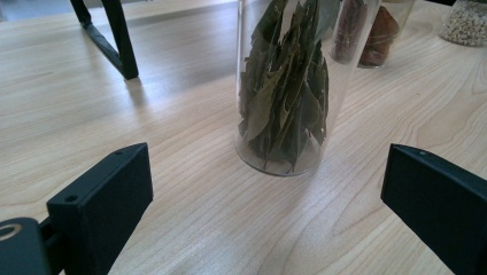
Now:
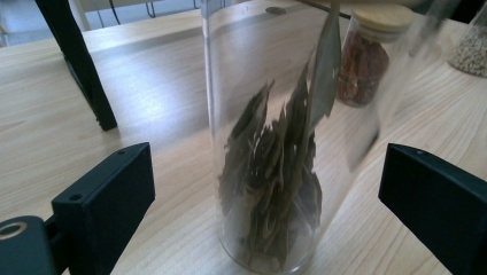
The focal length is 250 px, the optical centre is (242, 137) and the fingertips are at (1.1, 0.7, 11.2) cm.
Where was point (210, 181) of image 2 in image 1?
[226, 114]
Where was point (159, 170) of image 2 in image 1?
[179, 106]
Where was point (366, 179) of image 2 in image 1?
[364, 115]
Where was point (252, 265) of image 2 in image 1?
[267, 169]
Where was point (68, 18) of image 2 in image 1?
out of view
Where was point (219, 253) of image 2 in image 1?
[238, 162]
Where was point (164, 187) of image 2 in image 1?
[185, 118]
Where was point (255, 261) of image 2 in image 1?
[269, 166]
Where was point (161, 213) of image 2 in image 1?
[184, 136]
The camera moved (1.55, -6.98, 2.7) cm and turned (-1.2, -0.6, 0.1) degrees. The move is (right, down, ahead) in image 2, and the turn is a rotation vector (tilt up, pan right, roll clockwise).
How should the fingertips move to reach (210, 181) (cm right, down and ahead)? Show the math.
Match in image 1: (226, 114)
Lens distortion: small
With the camera's turn undone = (226, 114) rotated by (1.2, 0.6, -0.1) degrees = (229, 109)
Shift in y = 109 − 181 = -72 px
Pixels from centre = 109 − 137 = -28 px
Depth = (focal length × move down − pixels from centre × move ahead) / shift = (250 × (-6.98) − (-28) × 2.7) / (-72) = (-1745 − (-75.6)) / (-72) = -1669.4 / (-72) = 23.2 cm
Right of the camera = (x − centre x) × depth / focal length = (210 − 242) × 23.2 / 250 = -3.0 cm
Down from the camera = (y − centre y) × depth / focal length = (181 − 137) × 23.2 / 250 = 4.1 cm
Offset = (right, down, depth) − fingertips = (-3.0, 4.1, 23.2) − (1.1, 0.7, 11.2) = (-4.1, 3.4, 12.0) cm
Would closing now pinch that exact spot? no
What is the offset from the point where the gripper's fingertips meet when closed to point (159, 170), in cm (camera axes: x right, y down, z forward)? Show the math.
Match in image 1: (179, 106)
Lens distortion: small
With the camera's turn undone = (179, 106) rotated by (1.2, 0.6, -0.1) degrees = (182, 101)
Shift in y = 101 − 170 = -69 px
Pixels from centre = 101 − 137 = -36 px
Depth = (focal length × move down − pixels from centre × move ahead) / shift = (250 × (-6.98) − (-36) × 2.7) / (-69) = (-1745 − (-97.2)) / (-69) = -1647.8 / (-69) = 23.9 cm
Right of the camera = (x − centre x) × depth / focal length = (159 − 242) × 23.9 / 250 = -7.9 cm
Down from the camera = (y − centre y) × depth / focal length = (170 − 137) × 23.9 / 250 = 3.2 cm
Offset = (right, down, depth) − fingertips = (-7.9, 3.2, 23.9) − (1.1, 0.7, 11.2) = (-9.0, 2.5, 12.7) cm
Would closing now pinch that exact spot? no
